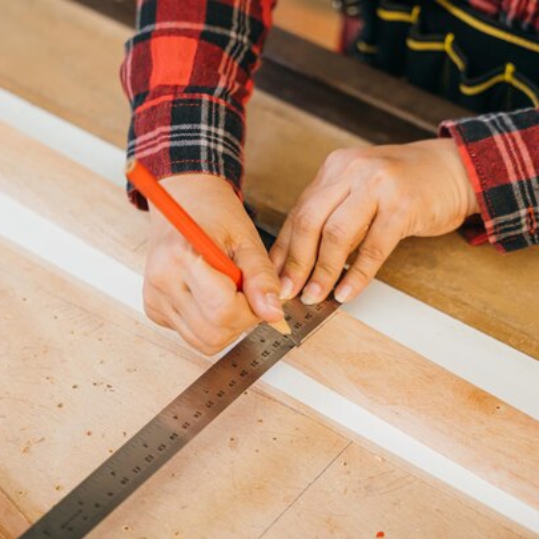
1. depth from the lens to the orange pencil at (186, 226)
Maybe 69.1 cm.
